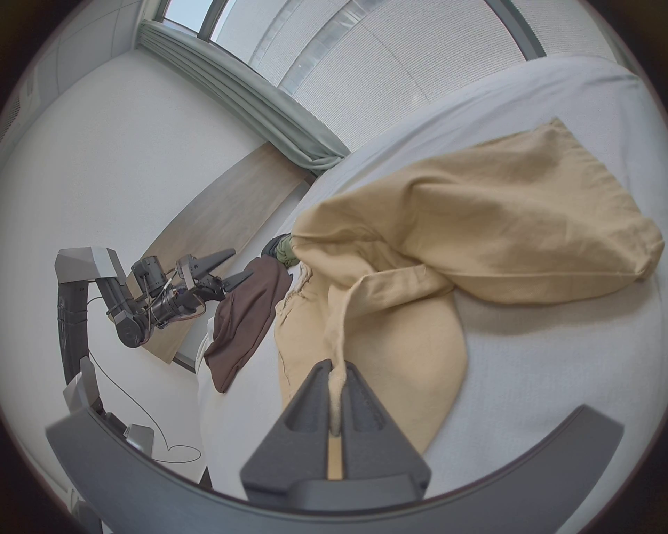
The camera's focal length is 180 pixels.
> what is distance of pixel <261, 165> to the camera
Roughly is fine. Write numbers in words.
one hundred four centimetres
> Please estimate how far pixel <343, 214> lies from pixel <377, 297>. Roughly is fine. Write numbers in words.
eight centimetres
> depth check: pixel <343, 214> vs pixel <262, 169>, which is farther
pixel <262, 169>
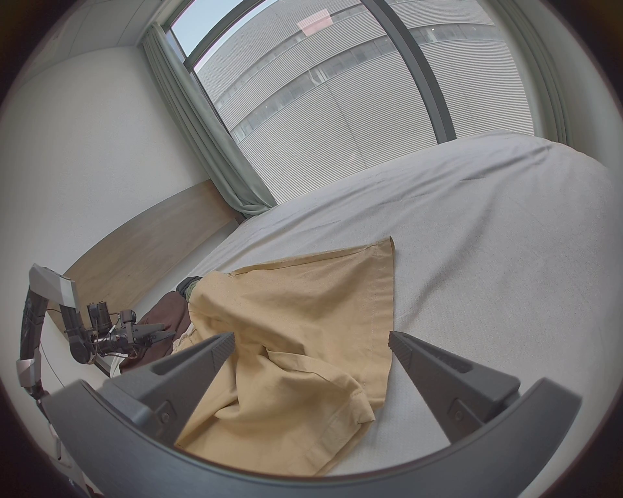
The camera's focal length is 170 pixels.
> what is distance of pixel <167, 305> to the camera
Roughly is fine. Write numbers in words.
forty-four centimetres
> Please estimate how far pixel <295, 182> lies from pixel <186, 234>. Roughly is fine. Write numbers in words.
eighty-seven centimetres
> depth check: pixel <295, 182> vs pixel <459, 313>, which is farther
pixel <295, 182>
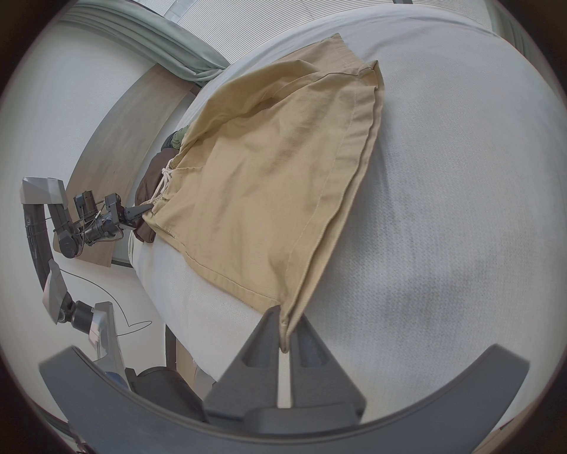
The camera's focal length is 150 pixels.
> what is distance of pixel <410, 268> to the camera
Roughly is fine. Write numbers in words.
seven centimetres
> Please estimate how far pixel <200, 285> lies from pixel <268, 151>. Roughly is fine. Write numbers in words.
eighteen centimetres
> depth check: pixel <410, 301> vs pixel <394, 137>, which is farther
pixel <394, 137>
